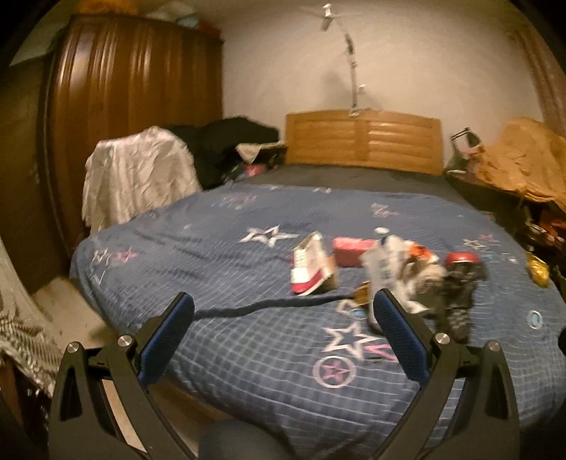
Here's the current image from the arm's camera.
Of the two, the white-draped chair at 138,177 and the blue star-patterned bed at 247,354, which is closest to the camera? the blue star-patterned bed
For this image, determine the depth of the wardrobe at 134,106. 1215 millimetres
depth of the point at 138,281 345 millimetres
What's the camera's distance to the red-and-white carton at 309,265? 365 millimetres
